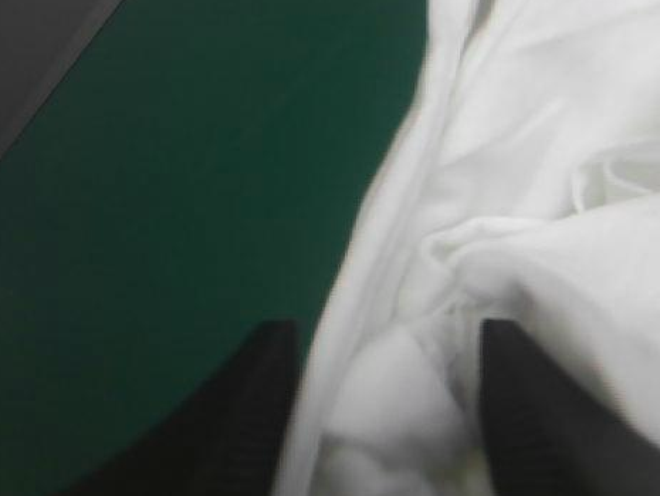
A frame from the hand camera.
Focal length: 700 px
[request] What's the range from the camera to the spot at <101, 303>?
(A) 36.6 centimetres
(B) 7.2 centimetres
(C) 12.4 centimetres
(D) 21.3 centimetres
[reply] (A) 36.6 centimetres
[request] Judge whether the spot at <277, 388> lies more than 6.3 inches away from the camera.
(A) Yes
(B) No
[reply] (B) No
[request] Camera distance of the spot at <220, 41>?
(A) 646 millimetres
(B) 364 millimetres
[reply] (B) 364 millimetres
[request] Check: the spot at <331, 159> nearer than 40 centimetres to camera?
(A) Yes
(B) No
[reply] (A) Yes
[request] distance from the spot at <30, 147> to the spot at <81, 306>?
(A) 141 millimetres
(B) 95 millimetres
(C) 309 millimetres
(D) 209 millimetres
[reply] (A) 141 millimetres
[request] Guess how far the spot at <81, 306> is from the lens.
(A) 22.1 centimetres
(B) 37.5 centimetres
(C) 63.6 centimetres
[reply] (B) 37.5 centimetres
